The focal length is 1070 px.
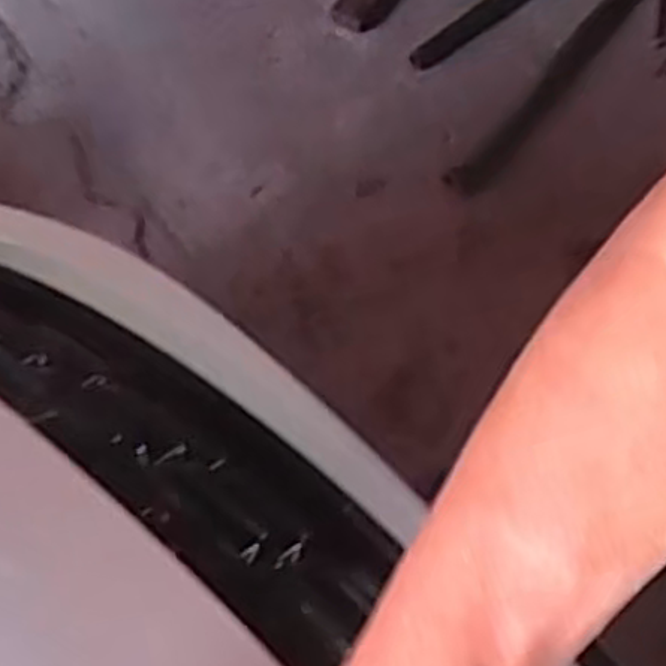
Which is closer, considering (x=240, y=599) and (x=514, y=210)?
(x=240, y=599)

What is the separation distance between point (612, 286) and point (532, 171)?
45.89 inches

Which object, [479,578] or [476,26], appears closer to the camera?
[479,578]

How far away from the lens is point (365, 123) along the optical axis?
5.041 ft

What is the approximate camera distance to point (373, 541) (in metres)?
0.609

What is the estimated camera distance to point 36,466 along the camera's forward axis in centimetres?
45.7

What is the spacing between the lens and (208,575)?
0.447 metres

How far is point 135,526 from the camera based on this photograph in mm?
448

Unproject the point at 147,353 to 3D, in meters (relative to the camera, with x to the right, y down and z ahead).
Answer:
(-0.114, 0.014, 0.665)

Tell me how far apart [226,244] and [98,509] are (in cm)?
101.8

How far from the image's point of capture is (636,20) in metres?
1.561

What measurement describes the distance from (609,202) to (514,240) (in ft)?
0.476

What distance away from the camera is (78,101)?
1.528 m

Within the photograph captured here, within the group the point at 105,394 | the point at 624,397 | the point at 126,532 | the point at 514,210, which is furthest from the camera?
the point at 514,210

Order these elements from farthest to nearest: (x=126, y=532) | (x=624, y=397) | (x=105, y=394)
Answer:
1. (x=105, y=394)
2. (x=126, y=532)
3. (x=624, y=397)

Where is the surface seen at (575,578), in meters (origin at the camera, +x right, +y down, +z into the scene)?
(0.075, 0.076, 0.322)

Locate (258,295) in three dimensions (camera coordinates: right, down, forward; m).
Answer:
(-0.097, -0.046, 1.411)

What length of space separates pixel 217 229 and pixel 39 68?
361mm

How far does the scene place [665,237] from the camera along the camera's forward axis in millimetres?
331

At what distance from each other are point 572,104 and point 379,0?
0.323m

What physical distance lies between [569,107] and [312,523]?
41.78 inches

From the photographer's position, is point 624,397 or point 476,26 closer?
point 624,397

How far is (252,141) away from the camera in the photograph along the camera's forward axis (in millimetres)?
1534
